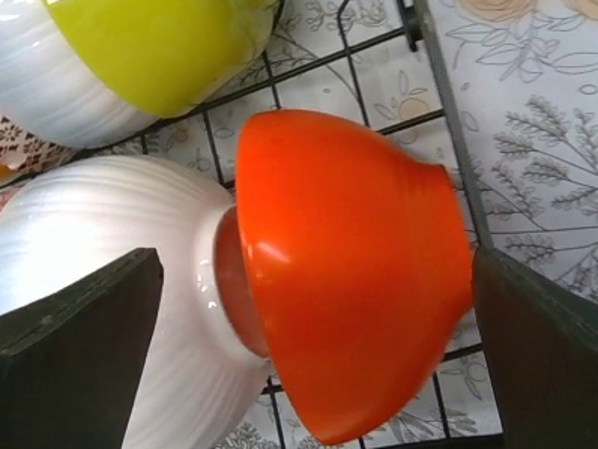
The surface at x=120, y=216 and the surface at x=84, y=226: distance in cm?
1.1 centimeters

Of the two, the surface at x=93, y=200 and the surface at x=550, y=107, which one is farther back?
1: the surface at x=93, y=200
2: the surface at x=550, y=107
2

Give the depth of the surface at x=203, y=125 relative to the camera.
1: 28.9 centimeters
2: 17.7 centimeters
1

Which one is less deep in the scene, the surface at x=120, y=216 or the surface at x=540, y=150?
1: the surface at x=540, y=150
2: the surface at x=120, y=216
2

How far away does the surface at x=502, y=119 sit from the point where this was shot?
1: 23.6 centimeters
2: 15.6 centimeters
1

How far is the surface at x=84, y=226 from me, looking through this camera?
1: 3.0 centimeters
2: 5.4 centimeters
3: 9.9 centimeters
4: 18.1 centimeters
4

